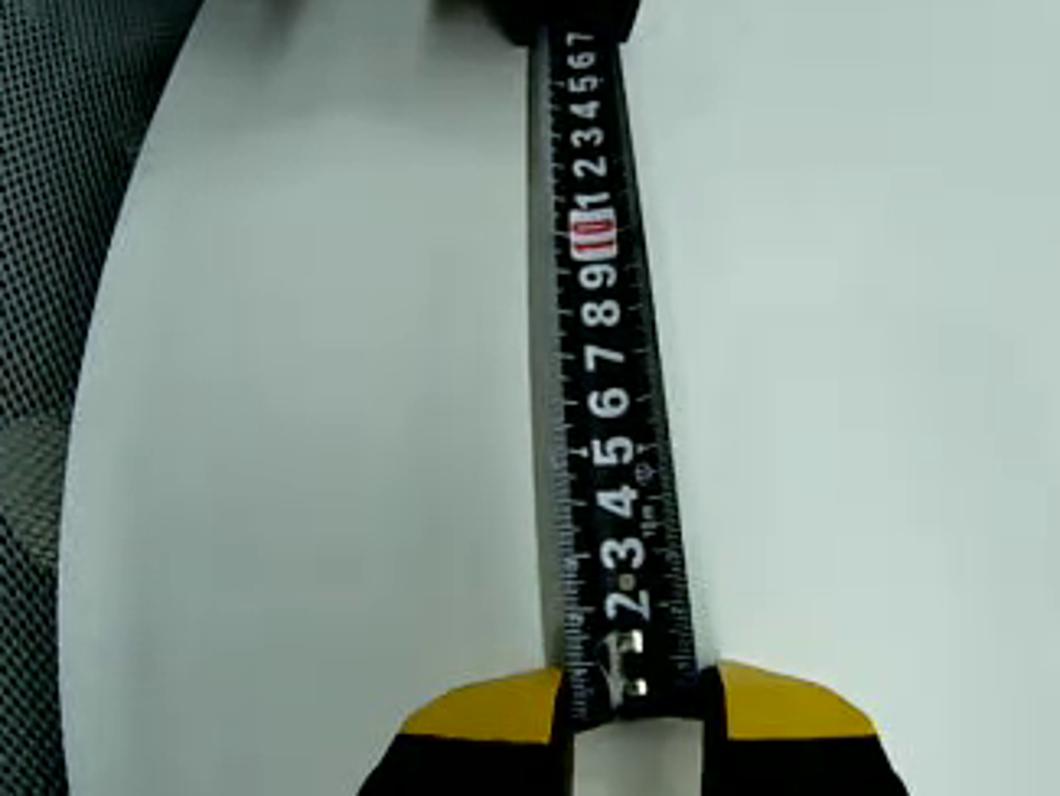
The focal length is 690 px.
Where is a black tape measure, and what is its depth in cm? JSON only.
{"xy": [611, 504], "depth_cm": 12.0}
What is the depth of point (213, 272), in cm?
16.1
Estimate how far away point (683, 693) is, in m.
0.106
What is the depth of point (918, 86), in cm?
19.6
